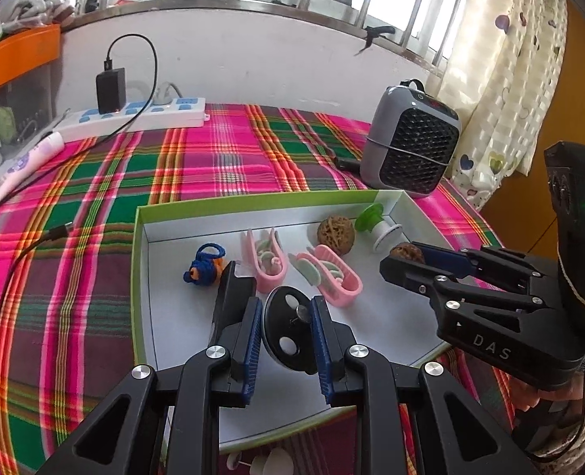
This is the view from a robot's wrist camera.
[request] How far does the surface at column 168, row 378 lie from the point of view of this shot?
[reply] 6.4 cm
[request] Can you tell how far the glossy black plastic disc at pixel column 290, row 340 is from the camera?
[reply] 10.9 cm
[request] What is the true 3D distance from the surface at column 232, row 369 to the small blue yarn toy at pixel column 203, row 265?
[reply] 8.3 cm
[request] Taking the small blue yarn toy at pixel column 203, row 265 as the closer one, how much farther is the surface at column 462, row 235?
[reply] 14.1 cm
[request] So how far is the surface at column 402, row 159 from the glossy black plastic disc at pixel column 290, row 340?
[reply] 23.1 cm
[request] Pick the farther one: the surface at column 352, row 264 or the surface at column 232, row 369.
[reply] the surface at column 352, row 264
